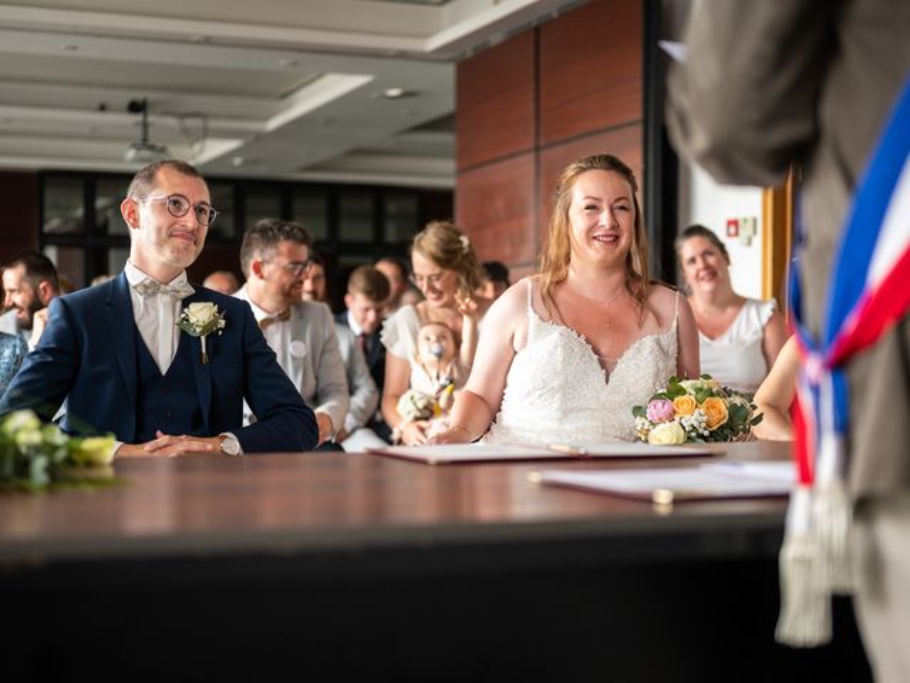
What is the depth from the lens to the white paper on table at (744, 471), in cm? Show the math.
Edge pixels: (704, 465), (796, 477)
True size across the view ≈ 13.2 cm
Size in the image = √((796 - 704)² + (477 - 465)²) = 93 px
Focal length ≈ 1410 px
Depth = focal length · true size / size in the image = 1410 · 13.2 / 93 = 200.1 cm
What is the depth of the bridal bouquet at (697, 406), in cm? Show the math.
Edge pixels: (632, 413), (756, 406)
True size across the view ≈ 34.2 cm
Size in the image = √((756 - 632)² + (413 - 406)²) = 124 px
Depth = focal length · true size / size in the image = 1410 · 34.2 / 124 = 388.9 cm
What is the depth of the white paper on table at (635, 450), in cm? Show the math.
Edge pixels: (552, 452), (723, 447)
True size across the view ≈ 30.5 cm
Size in the image = √((723 - 552)² + (452 - 447)²) = 171 px
Depth = focal length · true size / size in the image = 1410 · 30.5 / 171 = 251.5 cm
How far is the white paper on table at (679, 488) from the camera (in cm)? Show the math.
Edge pixels: (542, 484), (791, 484)
True size across the view ≈ 32.5 cm
Size in the image = 791 - 542 = 249 px
Depth = focal length · true size / size in the image = 1410 · 32.5 / 249 = 184.0 cm
